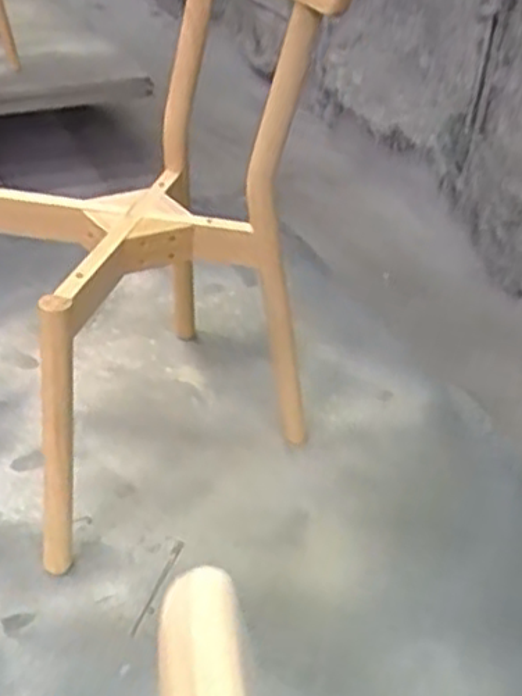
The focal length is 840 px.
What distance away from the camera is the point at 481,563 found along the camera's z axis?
134.9 cm

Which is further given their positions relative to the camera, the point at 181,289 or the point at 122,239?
the point at 181,289

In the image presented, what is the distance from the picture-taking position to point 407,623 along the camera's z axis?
1158mm

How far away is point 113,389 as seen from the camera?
4.946 feet

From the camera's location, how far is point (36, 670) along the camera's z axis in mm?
1043

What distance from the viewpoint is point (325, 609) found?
113.4 cm

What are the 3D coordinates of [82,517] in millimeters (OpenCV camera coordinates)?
(-274, 260, 1279)

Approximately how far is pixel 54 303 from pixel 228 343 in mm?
656

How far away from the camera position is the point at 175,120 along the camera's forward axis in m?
1.319

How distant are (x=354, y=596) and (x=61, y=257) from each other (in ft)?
2.414

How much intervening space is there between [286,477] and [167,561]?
0.255 m

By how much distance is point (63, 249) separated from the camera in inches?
56.03

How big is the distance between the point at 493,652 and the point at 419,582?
0.453ft

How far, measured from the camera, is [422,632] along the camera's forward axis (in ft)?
3.769

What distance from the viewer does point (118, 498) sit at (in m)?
1.306

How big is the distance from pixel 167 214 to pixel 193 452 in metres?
0.381

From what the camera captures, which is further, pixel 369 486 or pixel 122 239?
pixel 369 486

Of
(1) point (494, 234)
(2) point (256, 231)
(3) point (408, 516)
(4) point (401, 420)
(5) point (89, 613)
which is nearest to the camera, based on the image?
(5) point (89, 613)

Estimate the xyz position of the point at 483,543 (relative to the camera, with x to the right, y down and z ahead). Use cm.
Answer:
(36.6, 32.2, 139.3)

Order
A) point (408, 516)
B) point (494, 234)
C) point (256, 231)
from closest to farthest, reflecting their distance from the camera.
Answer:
point (256, 231) → point (408, 516) → point (494, 234)

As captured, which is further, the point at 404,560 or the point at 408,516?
the point at 408,516

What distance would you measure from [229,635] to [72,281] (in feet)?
2.740

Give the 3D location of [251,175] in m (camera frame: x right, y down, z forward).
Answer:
(-0.014, -0.253, 1.252)
